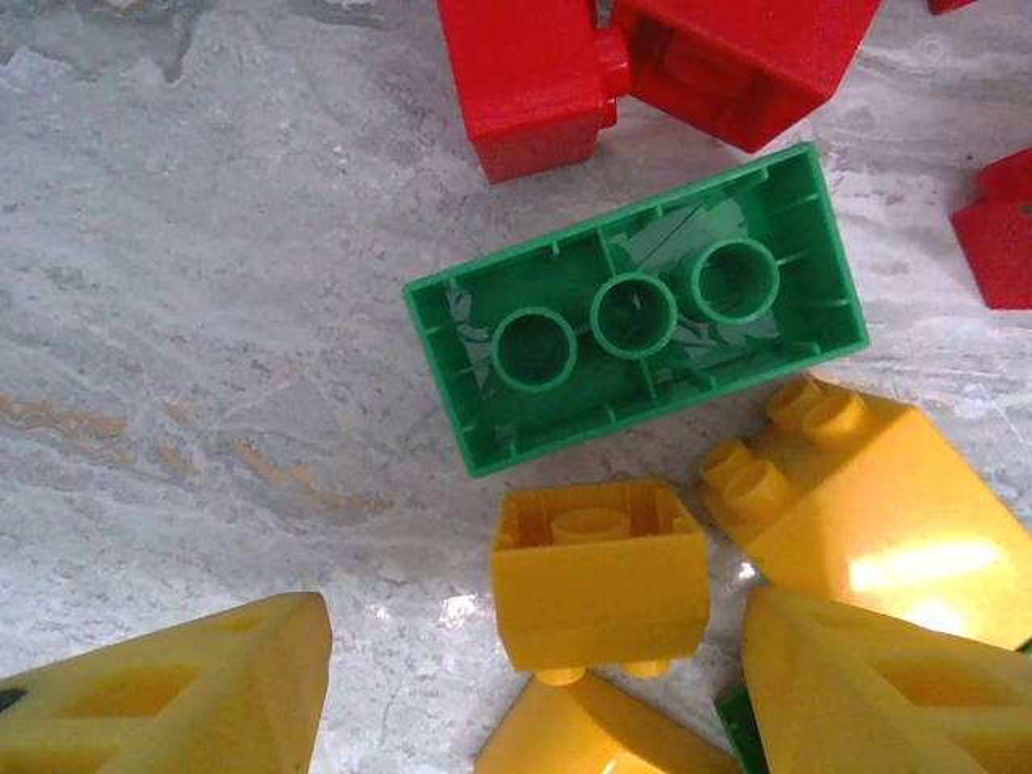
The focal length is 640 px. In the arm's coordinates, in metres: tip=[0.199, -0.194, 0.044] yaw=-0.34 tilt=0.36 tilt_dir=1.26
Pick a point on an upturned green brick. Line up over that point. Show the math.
Upturned green brick: at (634, 307)
Going straight down, the gripper lands at: (532, 626)
Error right in the picture ≈ 0.017 m
Error up in the picture ≈ 0.046 m
Picture right, in the arm's axes = (cos(yaw), sin(yaw)) = (cos(-0.34), sin(-0.34)) = (0.943, -0.333)
Picture up, in the arm's axes = (-sin(yaw), cos(yaw)) = (0.333, 0.943)
Move = error right * picture right + error up * picture up = 0.017 * (0.943, -0.333) + 0.046 * (0.333, 0.943) = (0.031, 0.038) m
Target = tip + move = (0.199, -0.194) + (0.031, 0.038) = (0.230, -0.156) m
Distance to move = sqrt(0.031^2 + 0.038^2) = 0.049 m
Already lined up (within 0.02 m)? 0.049 >= 0.02, so no
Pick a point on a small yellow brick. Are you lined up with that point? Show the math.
Small yellow brick: at (595, 573)
Going straight down, the gripper lands at: (532, 626)
Error right in the picture ≈ 0.009 m
Error up in the picture ≈ 0.007 m
Picture right, in the arm's axes = (cos(yaw), sin(yaw)) = (cos(-0.34), sin(-0.34)) = (0.943, -0.333)
Picture up, in the arm's axes = (-sin(yaw), cos(yaw)) = (0.333, 0.943)
Move = error right * picture right + error up * picture up = 0.009 * (0.943, -0.333) + 0.007 * (0.333, 0.943) = (0.011, 0.004) m
Target = tip + move = (0.199, -0.194) + (0.011, 0.004) = (0.210, -0.190) m
Distance to move = sqrt(0.011^2 + 0.004^2) = 0.012 m
Lined up (within 0.02 m)? 0.012 < 0.02, so yes
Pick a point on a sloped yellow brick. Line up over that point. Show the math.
Sloped yellow brick: at (855, 508)
Going straight down, the gripper lands at: (532, 626)
Error right in the picture ≈ 0.048 m
Error up in the picture ≈ 0.016 m
Picture right, in the arm's axes = (cos(yaw), sin(yaw)) = (cos(-0.34), sin(-0.34)) = (0.943, -0.333)
Picture up, in the arm's axes = (-sin(yaw), cos(yaw)) = (0.333, 0.943)
Move = error right * picture right + error up * picture up = 0.048 * (0.943, -0.333) + 0.016 * (0.333, 0.943) = (0.051, -0.001) m
Target = tip + move = (0.199, -0.194) + (0.051, -0.001) = (0.250, -0.195) m
Distance to move = sqrt(0.051^2 + (-0.001)^2) = 0.051 m
Already lined up (within 0.02 m)? 0.051 >= 0.02, so no
